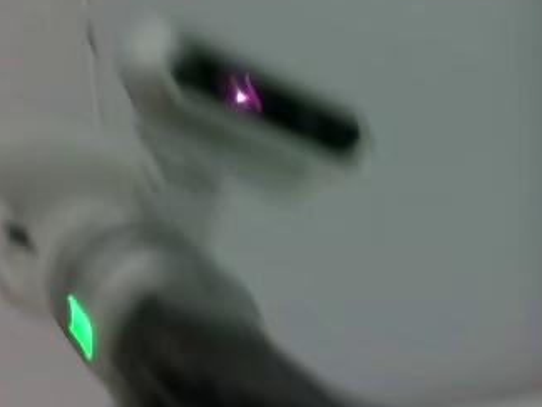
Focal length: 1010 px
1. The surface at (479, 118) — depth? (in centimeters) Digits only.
75.5
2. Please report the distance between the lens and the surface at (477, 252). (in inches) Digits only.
30.3
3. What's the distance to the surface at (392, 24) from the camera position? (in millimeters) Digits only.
730
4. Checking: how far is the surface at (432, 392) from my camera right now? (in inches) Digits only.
30.7
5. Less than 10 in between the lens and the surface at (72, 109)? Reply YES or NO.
NO
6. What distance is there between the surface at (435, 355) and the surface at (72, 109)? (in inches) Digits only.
12.8
